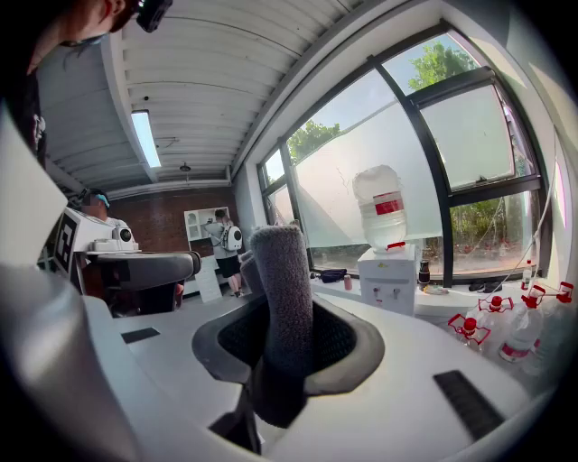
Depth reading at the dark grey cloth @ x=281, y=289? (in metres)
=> 0.08 meters.
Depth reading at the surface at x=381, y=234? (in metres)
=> 0.64 meters.
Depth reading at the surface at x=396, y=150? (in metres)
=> 0.91 meters.
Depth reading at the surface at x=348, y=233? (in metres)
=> 1.49 meters.
